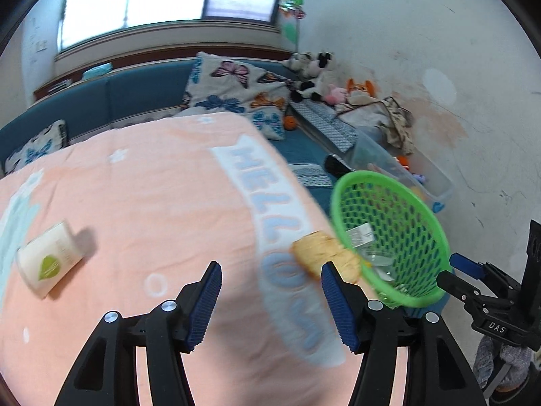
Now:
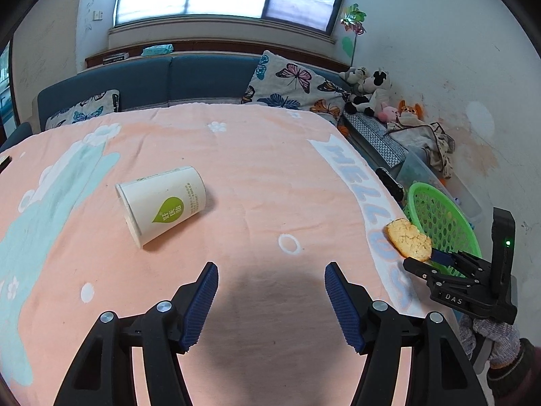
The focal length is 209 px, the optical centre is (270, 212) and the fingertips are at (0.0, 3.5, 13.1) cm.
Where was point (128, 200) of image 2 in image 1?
[21, 264]
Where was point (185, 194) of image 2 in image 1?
[57, 250]
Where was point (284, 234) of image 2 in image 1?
[152, 274]
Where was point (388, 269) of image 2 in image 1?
[287, 302]
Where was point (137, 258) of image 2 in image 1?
[46, 306]
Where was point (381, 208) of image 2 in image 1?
[290, 218]
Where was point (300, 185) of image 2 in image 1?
[182, 209]
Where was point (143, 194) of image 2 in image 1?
[29, 257]
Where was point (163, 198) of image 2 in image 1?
[42, 258]
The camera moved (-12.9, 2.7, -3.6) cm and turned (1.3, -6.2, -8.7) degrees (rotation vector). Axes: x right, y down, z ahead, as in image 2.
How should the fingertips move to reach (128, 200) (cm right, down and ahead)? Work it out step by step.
Match in image 1: (21, 264)
Lens distortion: too large to triangulate
Depth ≈ 14.5 cm
Right of the camera ≈ -11.8 cm
Down from the camera ≈ -1.0 cm
From the fingertips = (right, down, depth) − fingertips = (-11.8, -1.0, 14.5) − (0.0, 3.5, 13.1) = (-11.8, -4.5, 1.4) cm
Is that point where the fingertips would close? no
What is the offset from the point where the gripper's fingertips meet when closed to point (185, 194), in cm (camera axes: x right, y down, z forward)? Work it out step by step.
Match in image 1: (57, 250)
Lens distortion: too large to triangulate
Depth ≈ 18.5 cm
Right of the camera ≈ -8.0 cm
Down from the camera ≈ -1.8 cm
From the fingertips = (right, down, depth) − fingertips = (-8.0, -1.8, 18.5) − (0.0, 3.5, 13.1) = (-8.0, -5.3, 5.4) cm
Is that point where the fingertips would close? no
